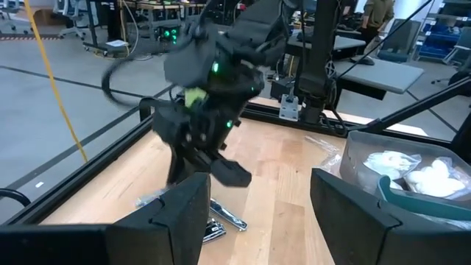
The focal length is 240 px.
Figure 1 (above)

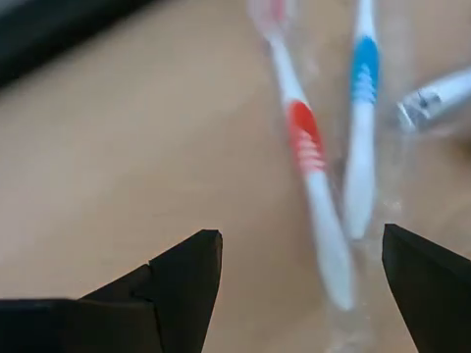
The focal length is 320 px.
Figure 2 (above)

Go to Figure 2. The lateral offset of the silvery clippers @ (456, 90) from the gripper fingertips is 7.3 cm to the right.
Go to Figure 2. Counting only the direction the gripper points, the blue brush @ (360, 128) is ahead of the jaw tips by 4.2 cm.
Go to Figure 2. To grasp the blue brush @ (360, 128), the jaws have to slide right.
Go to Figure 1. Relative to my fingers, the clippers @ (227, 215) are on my left.
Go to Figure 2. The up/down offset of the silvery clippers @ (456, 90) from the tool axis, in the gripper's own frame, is 4.5 cm up.
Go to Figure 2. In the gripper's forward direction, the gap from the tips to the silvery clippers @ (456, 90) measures 5.1 cm.
